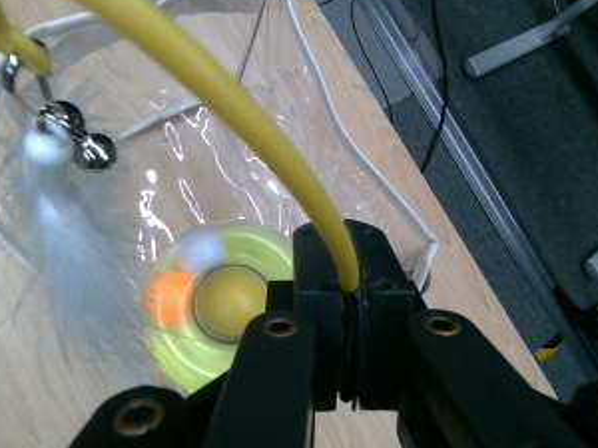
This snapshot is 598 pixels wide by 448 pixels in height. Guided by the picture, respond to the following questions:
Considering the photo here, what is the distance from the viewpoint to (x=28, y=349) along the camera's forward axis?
0.380m

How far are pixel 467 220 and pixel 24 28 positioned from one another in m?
1.237

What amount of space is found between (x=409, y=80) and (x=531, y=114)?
466 mm

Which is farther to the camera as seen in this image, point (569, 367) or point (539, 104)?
point (539, 104)

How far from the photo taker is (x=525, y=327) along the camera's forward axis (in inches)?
52.79

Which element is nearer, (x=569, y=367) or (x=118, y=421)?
(x=118, y=421)

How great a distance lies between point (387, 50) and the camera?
4.499 ft

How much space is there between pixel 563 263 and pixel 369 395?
1.580 meters

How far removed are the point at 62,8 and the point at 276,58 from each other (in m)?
0.223

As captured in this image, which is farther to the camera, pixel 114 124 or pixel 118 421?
pixel 114 124

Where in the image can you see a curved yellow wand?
[208, 76]

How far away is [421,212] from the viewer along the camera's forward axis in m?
0.518

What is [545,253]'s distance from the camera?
4.582 ft

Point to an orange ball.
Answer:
[170, 293]

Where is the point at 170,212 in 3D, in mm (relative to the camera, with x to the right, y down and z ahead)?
(-129, -12, 435)

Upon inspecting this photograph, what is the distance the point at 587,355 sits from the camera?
135.4 centimetres

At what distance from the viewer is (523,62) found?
4.926 ft

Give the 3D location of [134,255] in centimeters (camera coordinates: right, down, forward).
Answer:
(-15.8, 3.1, 41.7)

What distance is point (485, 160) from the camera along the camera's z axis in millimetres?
1392
